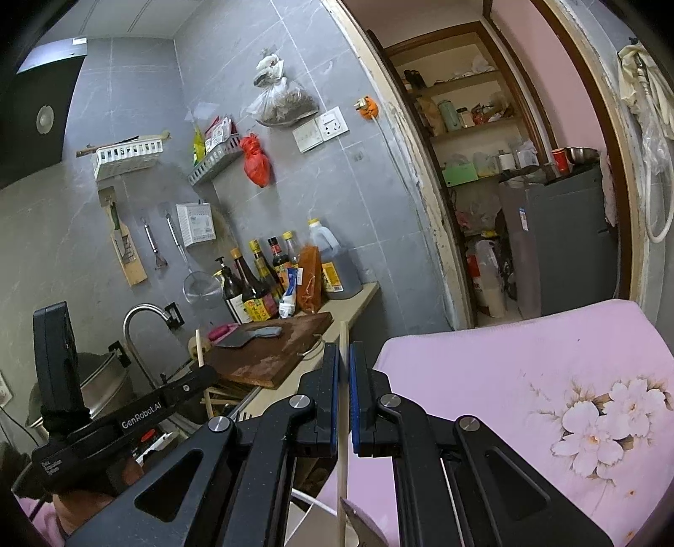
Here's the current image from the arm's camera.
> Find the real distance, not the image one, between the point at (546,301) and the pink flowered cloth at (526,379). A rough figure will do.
929 mm
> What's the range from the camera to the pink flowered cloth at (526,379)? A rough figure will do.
257 mm
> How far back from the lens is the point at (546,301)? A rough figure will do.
883 mm
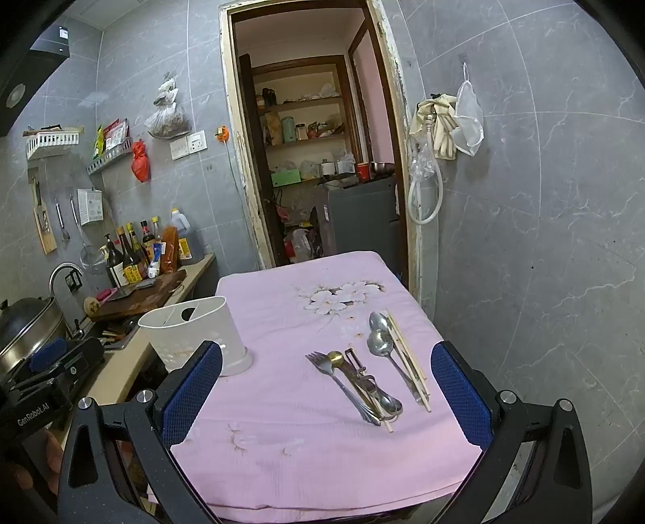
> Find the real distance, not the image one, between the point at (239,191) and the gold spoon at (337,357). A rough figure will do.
849 mm
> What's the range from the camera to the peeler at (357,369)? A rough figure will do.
364 mm
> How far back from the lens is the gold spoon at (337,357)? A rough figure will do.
382 mm
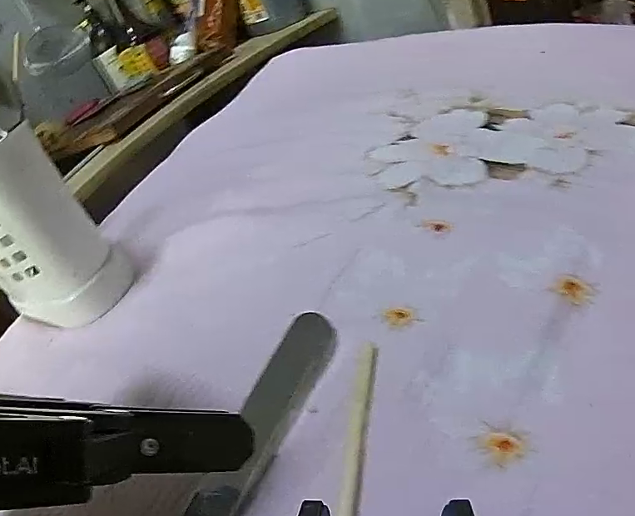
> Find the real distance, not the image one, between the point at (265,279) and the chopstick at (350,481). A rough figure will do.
125 mm
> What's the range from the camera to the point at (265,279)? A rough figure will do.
249 mm
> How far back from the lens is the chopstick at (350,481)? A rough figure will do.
143 mm
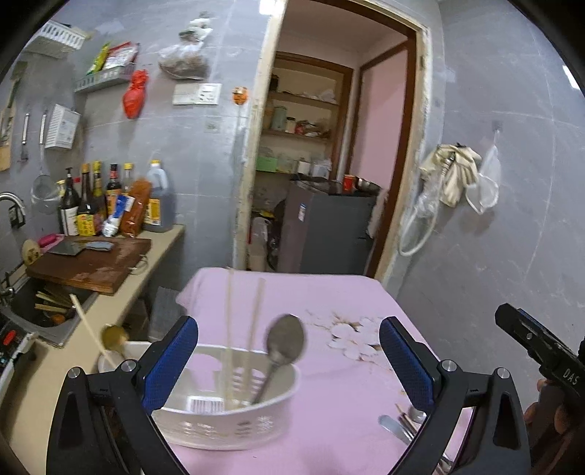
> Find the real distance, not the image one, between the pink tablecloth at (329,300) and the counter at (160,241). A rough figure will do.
547 mm
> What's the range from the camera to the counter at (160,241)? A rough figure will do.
645 mm
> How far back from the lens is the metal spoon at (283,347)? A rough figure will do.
187 mm
